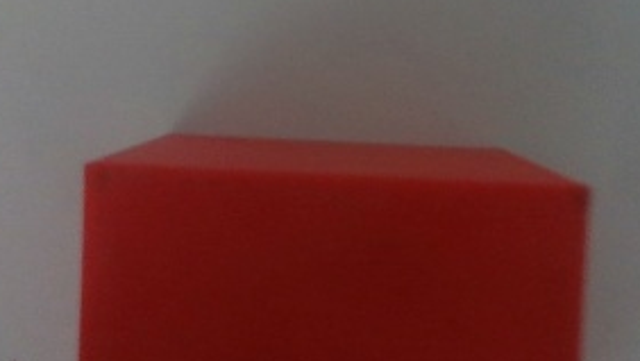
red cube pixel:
(330, 359)
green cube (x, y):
Not in view
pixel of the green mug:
Can't see any green mug
